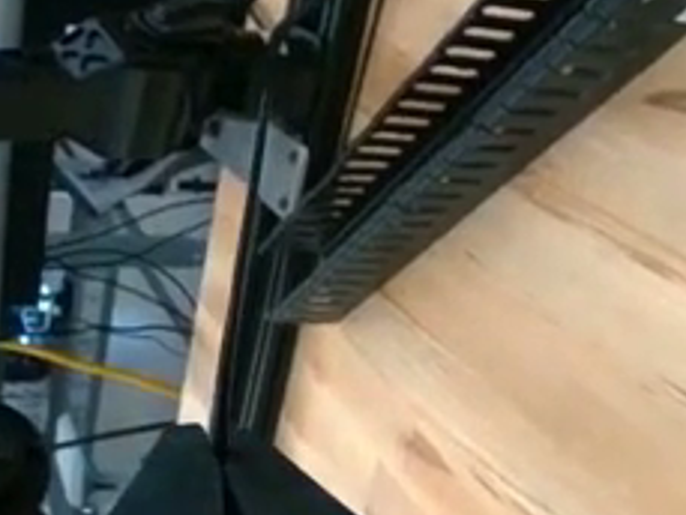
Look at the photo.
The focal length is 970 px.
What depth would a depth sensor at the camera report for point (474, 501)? about 491 mm
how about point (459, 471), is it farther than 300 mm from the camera yes
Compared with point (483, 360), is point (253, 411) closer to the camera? no
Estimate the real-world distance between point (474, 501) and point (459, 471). about 17 mm
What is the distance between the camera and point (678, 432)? about 388 mm
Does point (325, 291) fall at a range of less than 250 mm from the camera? no
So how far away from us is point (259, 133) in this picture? about 621 mm
